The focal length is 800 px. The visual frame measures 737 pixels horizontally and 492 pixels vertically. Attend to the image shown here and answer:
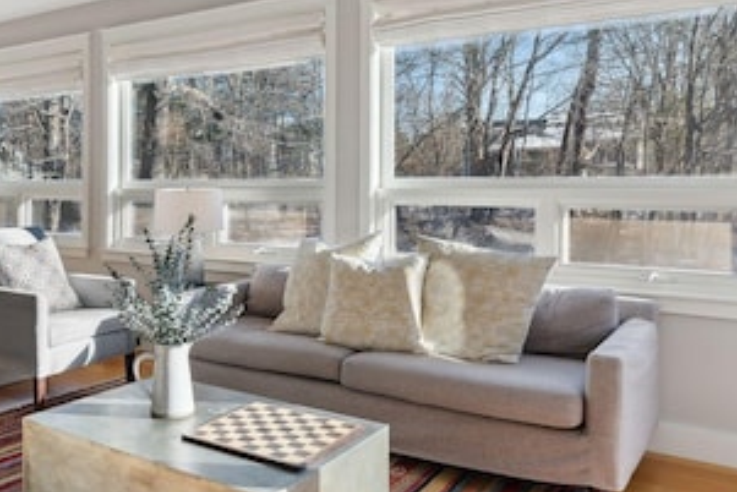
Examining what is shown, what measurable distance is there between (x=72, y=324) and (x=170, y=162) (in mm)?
1732

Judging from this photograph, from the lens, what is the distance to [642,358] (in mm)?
3173

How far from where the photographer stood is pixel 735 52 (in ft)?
11.8

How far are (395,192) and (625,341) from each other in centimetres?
151

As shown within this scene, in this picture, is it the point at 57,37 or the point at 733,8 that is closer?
the point at 733,8

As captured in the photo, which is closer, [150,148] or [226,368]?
[226,368]

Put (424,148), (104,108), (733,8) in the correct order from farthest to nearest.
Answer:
(104,108) → (424,148) → (733,8)

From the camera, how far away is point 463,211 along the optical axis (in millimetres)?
4190

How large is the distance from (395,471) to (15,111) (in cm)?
447

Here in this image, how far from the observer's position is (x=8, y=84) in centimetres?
577

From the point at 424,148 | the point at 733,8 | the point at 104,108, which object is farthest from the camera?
the point at 104,108

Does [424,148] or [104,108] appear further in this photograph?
[104,108]

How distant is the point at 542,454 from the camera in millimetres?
3054

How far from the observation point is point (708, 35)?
364cm

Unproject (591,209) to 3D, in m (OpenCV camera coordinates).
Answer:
(0.97, -0.18, 3.88)

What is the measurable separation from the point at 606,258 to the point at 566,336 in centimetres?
53

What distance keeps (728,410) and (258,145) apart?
271 centimetres

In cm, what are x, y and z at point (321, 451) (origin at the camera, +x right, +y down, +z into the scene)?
(-15, 58, 236)

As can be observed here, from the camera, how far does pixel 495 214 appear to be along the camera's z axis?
4115 millimetres

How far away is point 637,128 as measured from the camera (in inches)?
150

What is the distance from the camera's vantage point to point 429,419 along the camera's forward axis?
3.21 metres

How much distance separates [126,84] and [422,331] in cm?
297

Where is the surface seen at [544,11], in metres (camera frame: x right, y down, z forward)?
(0.78, -1.08, 3.80)
